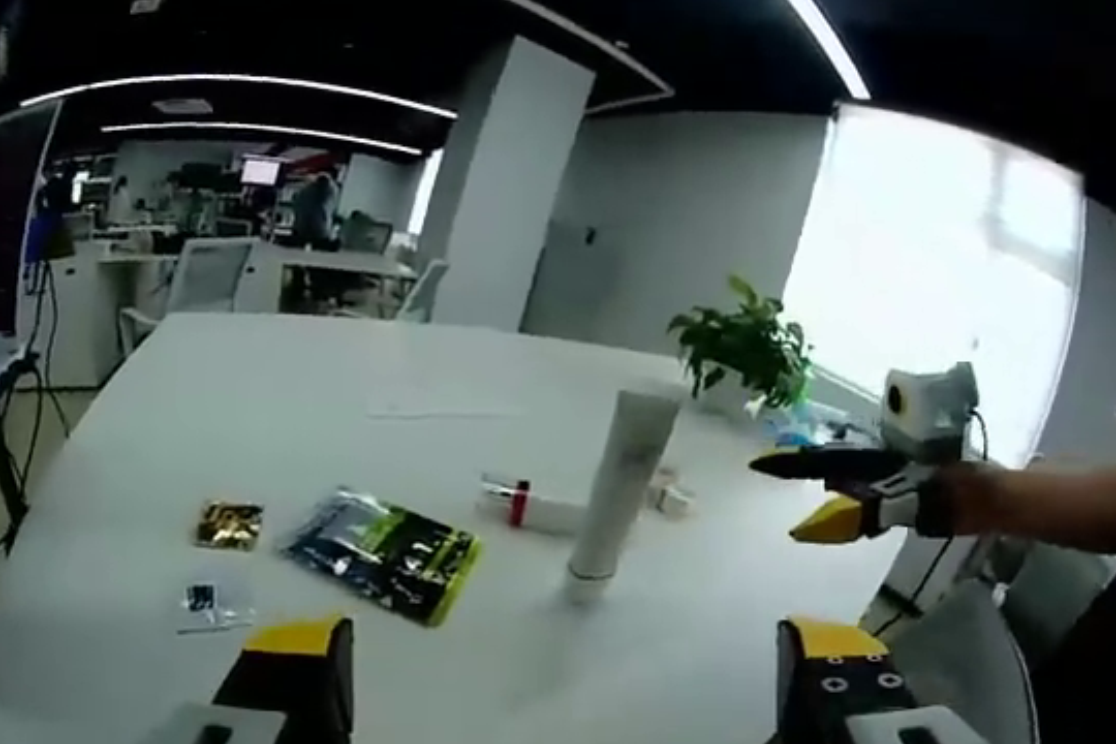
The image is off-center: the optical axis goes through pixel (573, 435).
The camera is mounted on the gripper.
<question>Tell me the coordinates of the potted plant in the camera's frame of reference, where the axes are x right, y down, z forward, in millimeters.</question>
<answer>(443, -210, 1015)</answer>
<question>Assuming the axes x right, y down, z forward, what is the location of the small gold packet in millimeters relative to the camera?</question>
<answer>(-299, 85, 288)</answer>
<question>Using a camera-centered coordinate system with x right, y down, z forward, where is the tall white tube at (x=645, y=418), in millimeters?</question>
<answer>(52, -7, 297)</answer>
